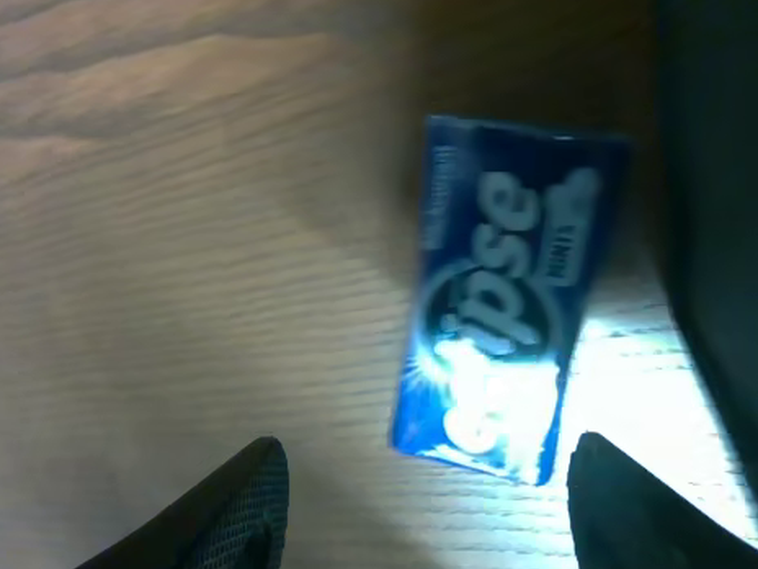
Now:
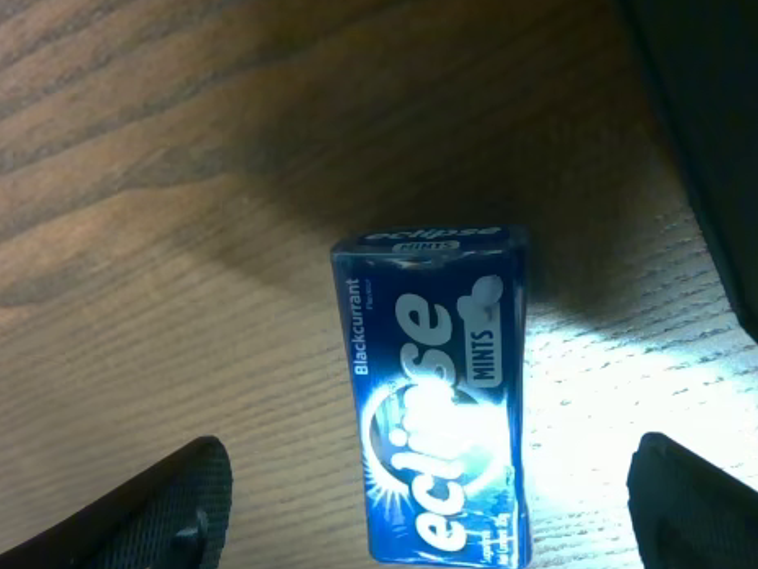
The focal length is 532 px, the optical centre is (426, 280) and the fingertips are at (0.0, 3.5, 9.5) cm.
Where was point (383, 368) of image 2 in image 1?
[452, 246]
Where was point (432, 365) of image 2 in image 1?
[505, 252]
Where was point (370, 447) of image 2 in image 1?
[417, 327]
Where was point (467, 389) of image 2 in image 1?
[535, 285]
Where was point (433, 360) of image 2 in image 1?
[508, 247]
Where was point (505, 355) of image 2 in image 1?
[584, 255]
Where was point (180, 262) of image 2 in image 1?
[256, 119]
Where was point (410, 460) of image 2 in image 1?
[456, 349]
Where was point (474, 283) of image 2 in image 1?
[571, 173]
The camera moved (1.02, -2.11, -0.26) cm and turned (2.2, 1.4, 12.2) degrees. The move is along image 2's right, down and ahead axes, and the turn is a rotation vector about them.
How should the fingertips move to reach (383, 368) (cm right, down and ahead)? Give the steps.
Match in image 1: (452, 246)
Lens distortion: small
With the camera's turn undone = (452, 246) rotated by (-2.2, -1.4, -12.2) degrees = (433, 263)
Disparity in y = 263 - 368 = -105 px
Pixels from centre = 263 - 280 = -17 px
Depth = (focal length * move down - pixels from centre * move ahead) / disparity = (532 * (-2.11) - (-17) * (-0.26)) / (-105) = (-1122.52 - 4.42) / (-105) = -1126.94 / (-105) = 10.7 cm
Right of the camera = (x - centre x) * depth / focal length = (383 - 426) * 10.7 / 532 = -0.9 cm
Down from the camera = (y - centre y) * depth / focal length = (368 - 280) * 10.7 / 532 = 1.8 cm
From the fingertips = (right, down, depth) - fingertips = (-0.9, 1.8, 10.7) - (0.0, 3.5, 9.5) = (-0.9, -1.7, 1.2) cm
If I closed now, would that point be between the fingertips? no
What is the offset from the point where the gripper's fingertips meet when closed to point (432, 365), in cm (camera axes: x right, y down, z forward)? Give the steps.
Match in image 1: (505, 252)
Lens distortion: small
With the camera's turn undone = (505, 252) rotated by (-2.2, -1.4, -12.2) degrees = (486, 258)
Disparity in y = 258 - 365 = -107 px
Pixels from centre = 258 - 280 = -22 px
Depth = (focal length * move down - pixels from centre * move ahead) / disparity = (532 * (-2.11) - (-22) * (-0.26)) / (-107) = (-1122.52 - 5.72) / (-107) = -1128.24 / (-107) = 10.5 cm
Right of the camera = (x - centre x) * depth / focal length = (432 - 426) * 10.5 / 532 = 0.1 cm
Down from the camera = (y - centre y) * depth / focal length = (365 - 280) * 10.5 / 532 = 1.7 cm
From the fingertips = (right, down, depth) - fingertips = (0.1, 1.7, 10.5) - (0.0, 3.5, 9.5) = (0.1, -1.8, 1.0) cm
If I closed now, would that point be between the fingertips? no
